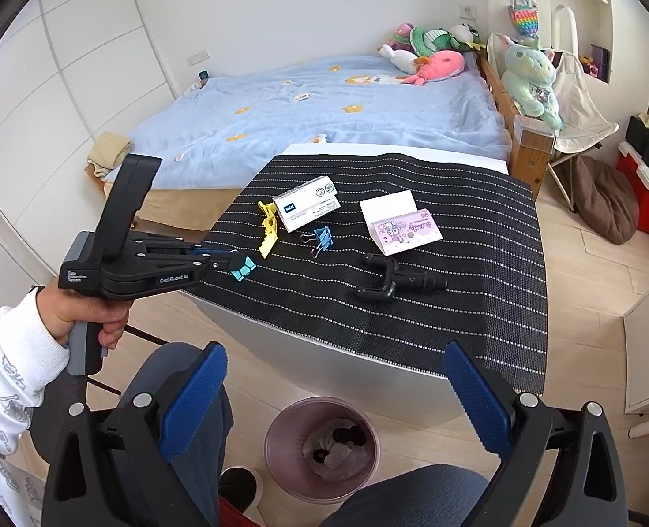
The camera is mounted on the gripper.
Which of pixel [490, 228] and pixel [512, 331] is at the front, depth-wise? It looks like pixel [512, 331] is nearer.
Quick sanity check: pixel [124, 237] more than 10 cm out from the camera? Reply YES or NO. YES
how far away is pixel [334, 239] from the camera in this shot Estimated at 30.3 cm.
